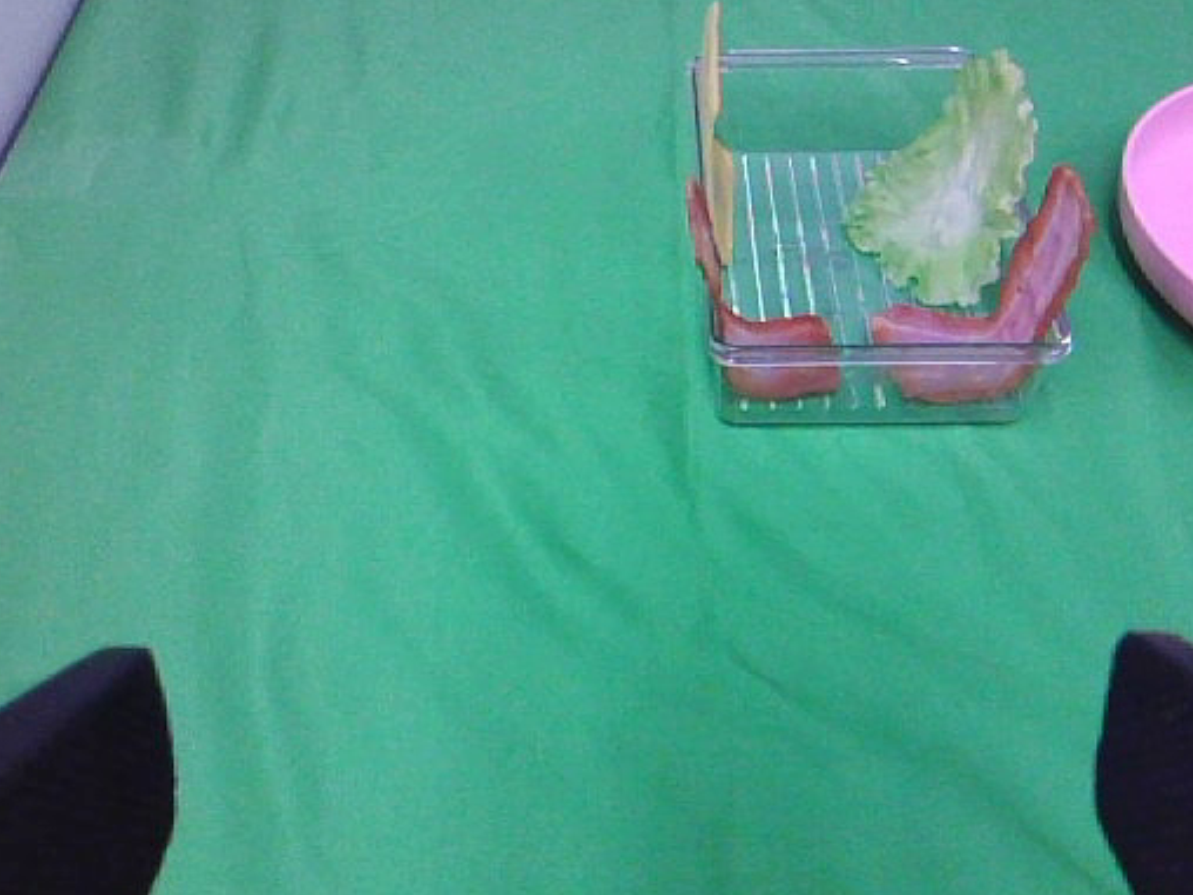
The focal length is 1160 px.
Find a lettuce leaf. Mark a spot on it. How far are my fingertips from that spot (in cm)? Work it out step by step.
Where the fingertips would meet: at (633, 720), depth: about 12.1 cm
Lettuce leaf: at (949, 186), depth: about 51.8 cm
Ahead = object depth - fingertip depth = 51.8 - 12.1 = 39.7 cm
Right of the fingertips: about 14.0 cm
Down from the fingertips: about -13.4 cm
Straight-line distance = sqrt(ahead^2 + right^2 + down^2) = sqrt(39.7^2 + 14.0^2 + (-13.4)^2) = 44.2 cm
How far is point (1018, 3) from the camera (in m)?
0.66
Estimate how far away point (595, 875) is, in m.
0.35
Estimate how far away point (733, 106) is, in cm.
59.0
